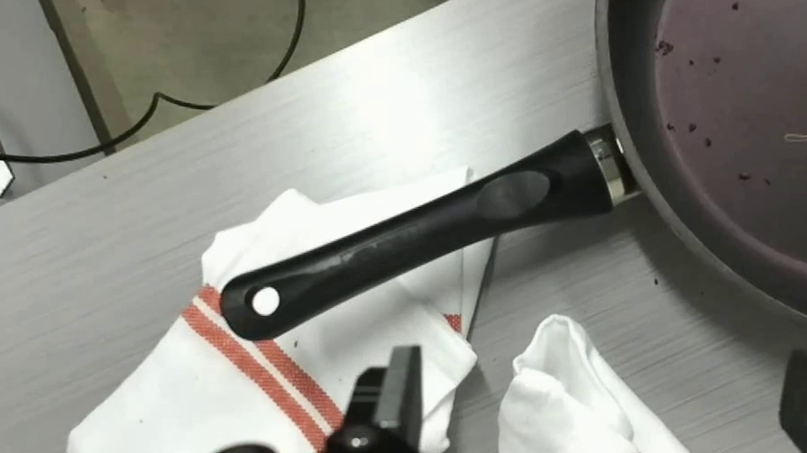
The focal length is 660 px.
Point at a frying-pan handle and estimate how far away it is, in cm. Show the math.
Pixel: (430, 235)
Edge pixels: (222, 310), (624, 159)
Span in pixels = √((624 - 222)² + (310 - 159)²) = 429 px
Physical span ≈ 19.4 cm
Distance = focal length × physical span / span in pixels = 660 × 19.4 / 429 = 29.8 cm
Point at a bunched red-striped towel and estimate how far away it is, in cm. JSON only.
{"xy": [591, 440], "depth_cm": 29.6}
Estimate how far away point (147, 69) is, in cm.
135.8
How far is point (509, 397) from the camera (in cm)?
31.3
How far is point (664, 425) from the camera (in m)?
0.331
